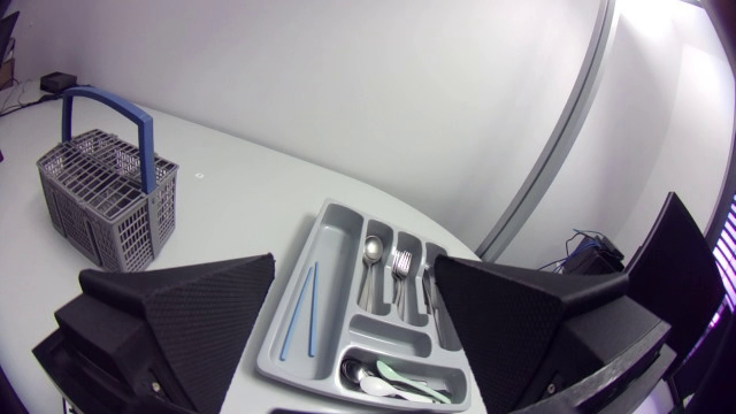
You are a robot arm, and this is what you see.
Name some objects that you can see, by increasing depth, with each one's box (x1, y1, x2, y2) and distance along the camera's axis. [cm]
metal spoon: [360, 376, 434, 404], 24.5 cm
metal spoon: [340, 358, 375, 386], 26.3 cm
light green utensil: [376, 360, 451, 404], 27.1 cm
gray cutlery tray: [256, 200, 473, 412], 33.4 cm
metal spoon: [359, 236, 383, 313], 49.3 cm

